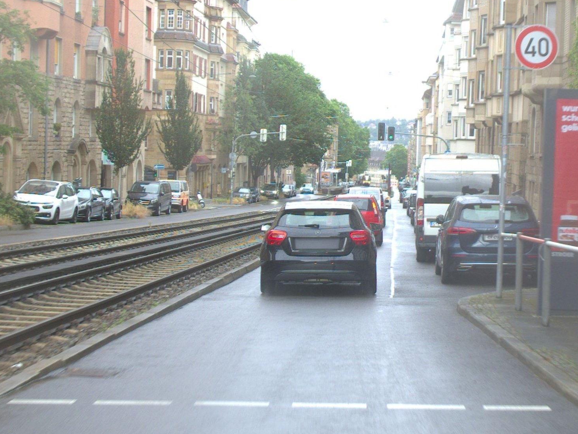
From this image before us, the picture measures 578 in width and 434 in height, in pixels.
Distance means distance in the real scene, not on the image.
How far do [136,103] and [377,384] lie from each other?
59175 millimetres

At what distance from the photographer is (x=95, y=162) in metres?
75.6

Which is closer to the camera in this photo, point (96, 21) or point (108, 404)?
point (108, 404)

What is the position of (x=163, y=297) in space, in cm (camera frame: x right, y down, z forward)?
(-173, 110, 1861)

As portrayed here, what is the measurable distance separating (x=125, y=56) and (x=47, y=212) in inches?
1331

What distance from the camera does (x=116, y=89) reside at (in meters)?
68.2

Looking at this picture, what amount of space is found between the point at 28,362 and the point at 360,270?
8066 millimetres

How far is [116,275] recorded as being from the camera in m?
23.5

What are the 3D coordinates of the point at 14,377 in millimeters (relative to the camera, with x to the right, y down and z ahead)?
(-2318, 1351, 11420)

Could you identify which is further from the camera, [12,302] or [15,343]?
[12,302]

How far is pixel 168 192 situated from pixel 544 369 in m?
63.2

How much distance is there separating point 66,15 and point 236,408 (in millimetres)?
57762

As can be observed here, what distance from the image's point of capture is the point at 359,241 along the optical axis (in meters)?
19.6

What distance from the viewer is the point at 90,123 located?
74.8 metres

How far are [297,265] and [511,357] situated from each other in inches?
303

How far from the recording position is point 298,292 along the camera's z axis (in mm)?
19930

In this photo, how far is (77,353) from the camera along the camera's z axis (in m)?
12.2

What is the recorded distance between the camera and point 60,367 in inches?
444

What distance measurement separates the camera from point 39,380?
10550 millimetres

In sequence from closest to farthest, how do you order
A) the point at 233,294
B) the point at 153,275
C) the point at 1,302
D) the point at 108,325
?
the point at 108,325 → the point at 1,302 → the point at 233,294 → the point at 153,275

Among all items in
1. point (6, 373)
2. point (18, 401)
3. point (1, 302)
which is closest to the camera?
point (18, 401)

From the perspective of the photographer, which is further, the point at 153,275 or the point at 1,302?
the point at 153,275

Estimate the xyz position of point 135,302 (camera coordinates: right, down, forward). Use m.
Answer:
(-2.08, 1.15, 18.30)
